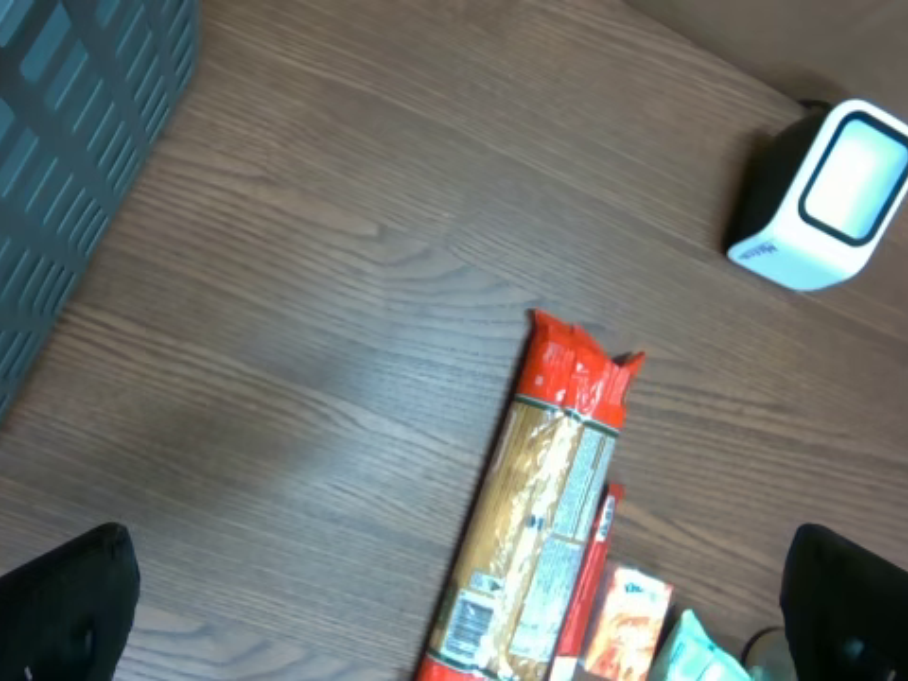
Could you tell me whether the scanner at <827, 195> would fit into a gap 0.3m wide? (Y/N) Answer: Y
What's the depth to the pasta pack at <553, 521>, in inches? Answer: About 16.4in from the camera.
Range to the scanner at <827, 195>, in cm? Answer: Roughly 44.8cm from the viewpoint.
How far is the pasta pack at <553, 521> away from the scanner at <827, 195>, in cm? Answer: That's roughly 31.1cm.
